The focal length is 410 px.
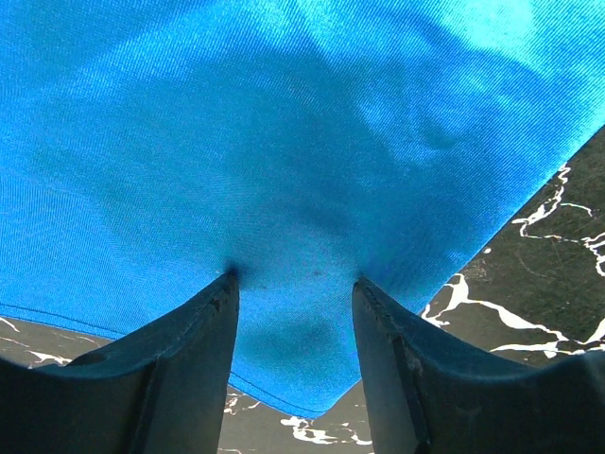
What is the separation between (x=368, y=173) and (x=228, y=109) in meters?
0.043

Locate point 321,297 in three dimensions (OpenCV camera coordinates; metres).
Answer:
(0.007, 0.025, 0.147)

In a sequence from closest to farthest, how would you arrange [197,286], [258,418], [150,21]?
[150,21] < [197,286] < [258,418]

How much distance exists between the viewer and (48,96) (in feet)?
0.333

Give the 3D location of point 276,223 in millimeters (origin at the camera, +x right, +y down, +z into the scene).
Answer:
(-8, -1, 128)

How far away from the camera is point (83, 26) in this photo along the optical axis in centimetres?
9.2

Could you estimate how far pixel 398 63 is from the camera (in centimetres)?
9.9

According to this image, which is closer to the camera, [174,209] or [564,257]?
[174,209]

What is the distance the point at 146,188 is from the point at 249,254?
38mm

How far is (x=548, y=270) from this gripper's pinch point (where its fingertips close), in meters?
0.095

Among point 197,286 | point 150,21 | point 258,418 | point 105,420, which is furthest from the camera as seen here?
point 258,418

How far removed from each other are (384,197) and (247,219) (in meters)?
0.042

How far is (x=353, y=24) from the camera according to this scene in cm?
9.3

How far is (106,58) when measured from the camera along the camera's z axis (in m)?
0.096

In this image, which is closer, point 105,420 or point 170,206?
point 105,420

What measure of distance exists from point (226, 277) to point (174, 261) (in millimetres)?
19

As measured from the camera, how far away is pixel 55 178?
0.384 ft

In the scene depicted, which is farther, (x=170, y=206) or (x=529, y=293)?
(x=529, y=293)

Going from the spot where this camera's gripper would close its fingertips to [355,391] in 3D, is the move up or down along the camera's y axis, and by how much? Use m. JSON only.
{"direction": "down", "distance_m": 0.063}

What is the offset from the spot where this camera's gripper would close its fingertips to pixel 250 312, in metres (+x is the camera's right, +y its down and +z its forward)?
(-0.016, 0.013, 0.002)

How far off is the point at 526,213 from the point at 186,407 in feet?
0.383

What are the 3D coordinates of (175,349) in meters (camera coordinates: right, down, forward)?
(-0.025, 0.024, 0.079)

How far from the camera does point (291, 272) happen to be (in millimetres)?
140

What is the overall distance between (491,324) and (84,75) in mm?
170

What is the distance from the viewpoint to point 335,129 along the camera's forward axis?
0.109 m

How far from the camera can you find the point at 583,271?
0.152m

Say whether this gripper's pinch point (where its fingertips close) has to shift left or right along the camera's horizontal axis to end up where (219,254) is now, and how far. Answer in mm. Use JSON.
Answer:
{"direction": "left", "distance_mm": 24}
